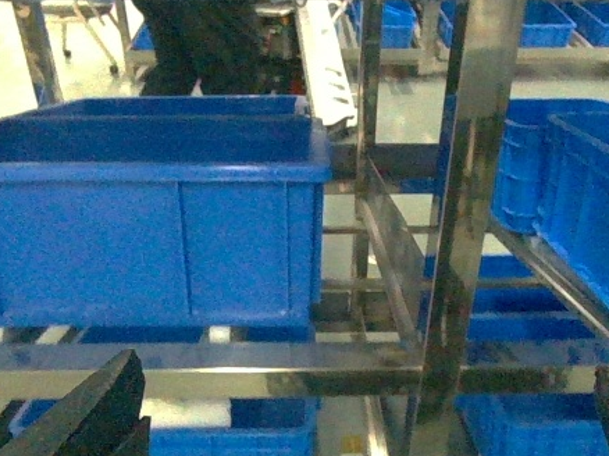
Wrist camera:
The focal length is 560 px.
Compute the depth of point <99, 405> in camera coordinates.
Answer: 3.3 inches
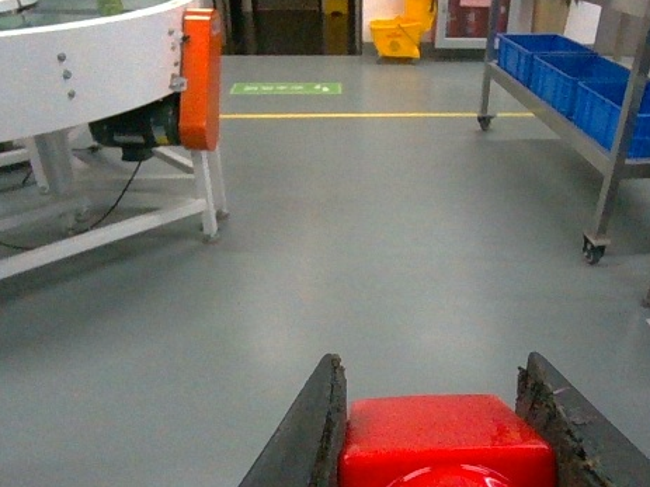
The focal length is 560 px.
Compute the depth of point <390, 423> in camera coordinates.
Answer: 3.4 inches
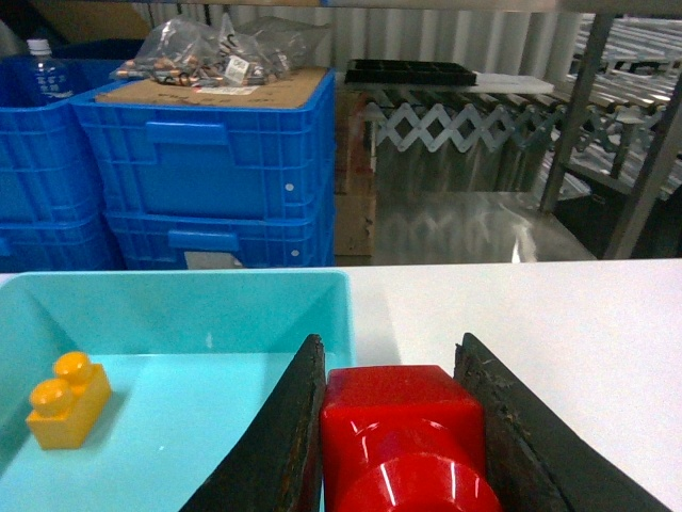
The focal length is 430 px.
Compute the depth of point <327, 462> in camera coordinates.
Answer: 3.1 inches
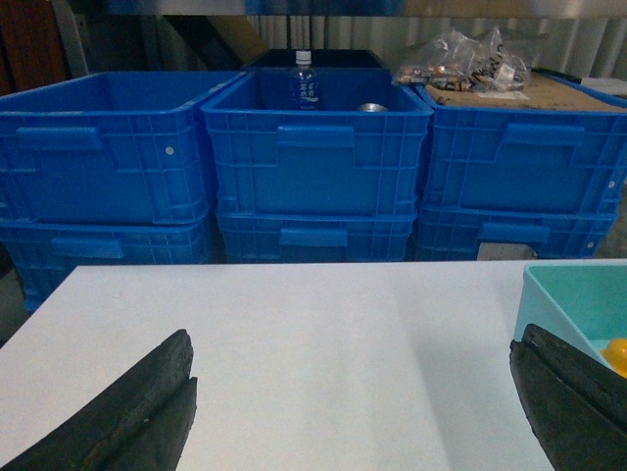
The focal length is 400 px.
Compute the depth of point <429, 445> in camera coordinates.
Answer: 13.5 inches
